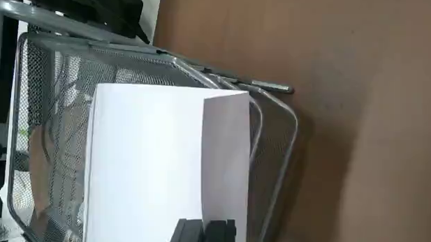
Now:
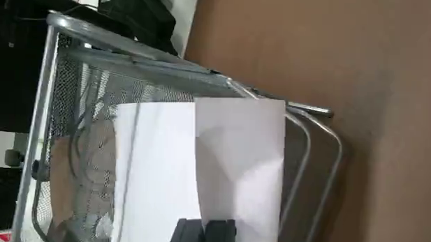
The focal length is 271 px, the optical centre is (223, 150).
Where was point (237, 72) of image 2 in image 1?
[204, 52]
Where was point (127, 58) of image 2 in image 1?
[83, 41]
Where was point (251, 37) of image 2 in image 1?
[215, 17]
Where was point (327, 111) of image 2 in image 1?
[287, 88]
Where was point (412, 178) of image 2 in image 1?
[363, 149]
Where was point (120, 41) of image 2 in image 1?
[70, 25]
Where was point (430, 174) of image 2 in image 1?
[378, 143]
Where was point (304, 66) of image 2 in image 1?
[266, 45]
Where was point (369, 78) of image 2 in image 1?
[324, 55]
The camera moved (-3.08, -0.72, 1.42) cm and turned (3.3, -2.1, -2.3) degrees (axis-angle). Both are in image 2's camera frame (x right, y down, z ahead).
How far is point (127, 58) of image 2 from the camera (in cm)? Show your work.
In image 1: (83, 41)
Lens distortion: small
Without the rotation = (83, 41) rotated by (-3.3, 2.1, 2.3) degrees = (102, 55)
Disparity in x = 102 - 127 = -25 px
Pixels from centre = 102 - 223 = -121 px
Depth = (focal length * move right - pixels from centre * move ahead) / disparity = (271 * (-3.08) - (-121) * 1.42) / (-25) = (-834.68 - (-171.82)) / (-25) = -662.86 / (-25) = 26.5 cm
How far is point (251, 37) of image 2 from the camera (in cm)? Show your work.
In image 1: (215, 17)
Lens distortion: small
Without the rotation = (215, 17) rotated by (-3.3, 2.1, 2.3) degrees = (230, 36)
Disparity in x = 230 - 251 = -21 px
Pixels from centre = 230 - 223 = 7 px
Depth = (focal length * move right - pixels from centre * move ahead) / disparity = (271 * (-3.08) - 7 * 1.42) / (-21) = (-834.68 - 9.94) / (-21) = -844.62 / (-21) = 40.2 cm
